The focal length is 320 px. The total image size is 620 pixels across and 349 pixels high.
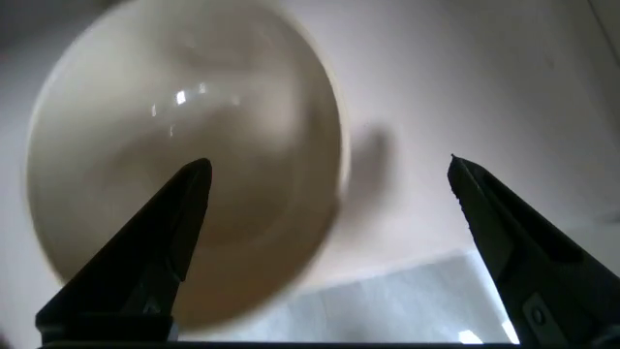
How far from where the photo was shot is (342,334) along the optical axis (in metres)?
0.564

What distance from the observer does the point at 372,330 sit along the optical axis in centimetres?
55.6

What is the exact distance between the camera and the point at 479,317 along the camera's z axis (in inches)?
20.69

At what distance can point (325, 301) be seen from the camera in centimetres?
57.7

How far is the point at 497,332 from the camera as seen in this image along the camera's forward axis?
51.7 cm

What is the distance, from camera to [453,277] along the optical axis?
0.541 metres

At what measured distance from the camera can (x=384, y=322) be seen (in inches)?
21.78

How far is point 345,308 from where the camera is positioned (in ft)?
1.865

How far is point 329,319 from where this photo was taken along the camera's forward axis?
0.571m
